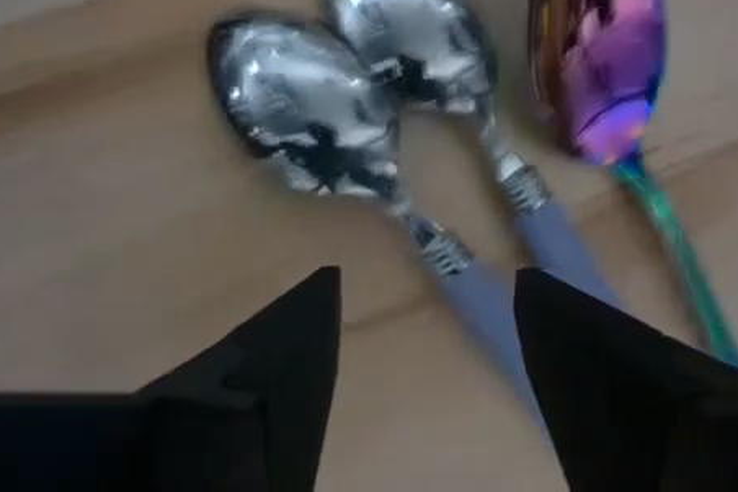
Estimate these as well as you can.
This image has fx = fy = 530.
In the image, is the silver spoon near (400, 15) up or down from the blue-grey handle near (549, 232)?
up

Looking at this shot, are the fingertips on the right side of the blue-grey handle near (549, 232)? (Y/N)
N

Which way, left or right, should the blue-grey handle near (549, 232) be dragged across the image to reach the silver spoon near (400, 15)?
left

